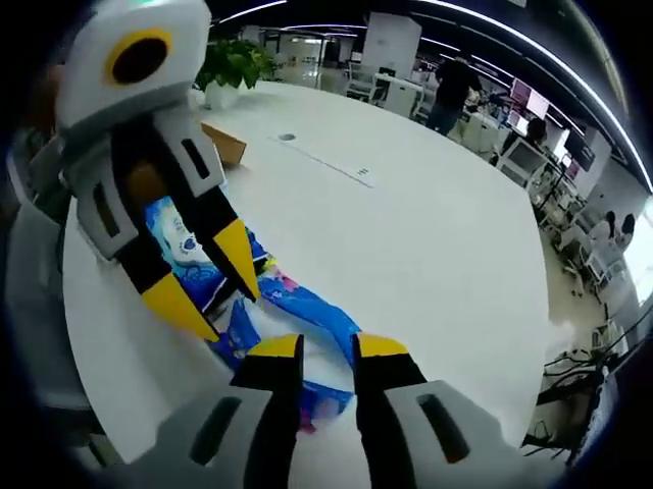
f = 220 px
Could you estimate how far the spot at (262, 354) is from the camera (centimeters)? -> It's about 8.4 centimeters away.
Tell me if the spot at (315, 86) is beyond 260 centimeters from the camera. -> yes
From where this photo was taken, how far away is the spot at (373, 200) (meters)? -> I'd say 0.346 meters.
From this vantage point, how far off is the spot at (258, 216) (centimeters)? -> Somewhere near 29.1 centimeters.
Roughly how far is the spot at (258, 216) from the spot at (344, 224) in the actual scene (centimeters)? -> approx 12.2 centimeters
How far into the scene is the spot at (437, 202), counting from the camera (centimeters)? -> I'd say 37.5 centimeters.
